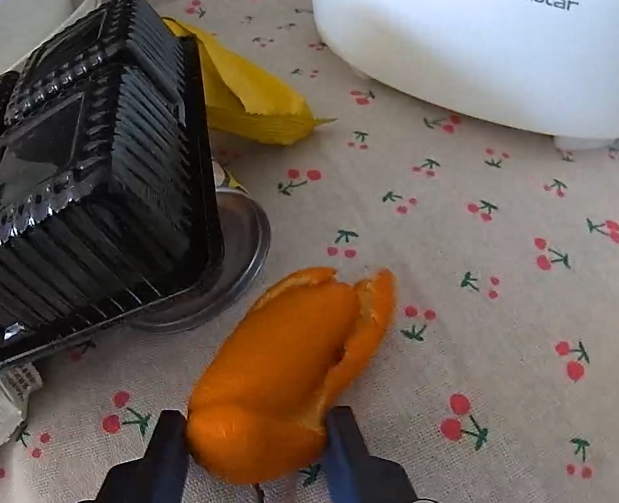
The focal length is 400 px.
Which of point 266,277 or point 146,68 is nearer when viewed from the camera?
point 146,68

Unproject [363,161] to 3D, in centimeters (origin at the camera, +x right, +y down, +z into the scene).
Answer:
(2.4, -3.9, 19.5)

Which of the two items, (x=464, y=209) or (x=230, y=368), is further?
(x=464, y=209)

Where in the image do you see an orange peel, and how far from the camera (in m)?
(294, 349), 0.115 m

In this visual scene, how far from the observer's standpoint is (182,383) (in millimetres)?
133

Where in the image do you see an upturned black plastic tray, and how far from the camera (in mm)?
(49, 207), 78 mm

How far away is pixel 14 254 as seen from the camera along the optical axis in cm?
8.1

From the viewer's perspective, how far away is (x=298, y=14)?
296mm

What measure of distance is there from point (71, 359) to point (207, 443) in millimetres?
72

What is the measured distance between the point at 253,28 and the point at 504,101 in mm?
188

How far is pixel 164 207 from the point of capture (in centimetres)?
9.0

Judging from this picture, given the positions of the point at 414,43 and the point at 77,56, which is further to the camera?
the point at 414,43

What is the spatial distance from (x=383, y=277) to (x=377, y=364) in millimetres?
27

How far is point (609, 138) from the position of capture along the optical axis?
7.30 inches

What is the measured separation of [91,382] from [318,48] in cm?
22.9

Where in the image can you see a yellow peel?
[255, 97]

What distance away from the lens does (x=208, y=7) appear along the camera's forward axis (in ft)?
1.04

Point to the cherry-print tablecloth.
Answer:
[545,310]

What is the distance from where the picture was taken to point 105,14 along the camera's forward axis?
122 mm

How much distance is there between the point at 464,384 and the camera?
128mm

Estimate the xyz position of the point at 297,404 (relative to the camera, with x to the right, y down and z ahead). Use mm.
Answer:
(-2, 39, 111)
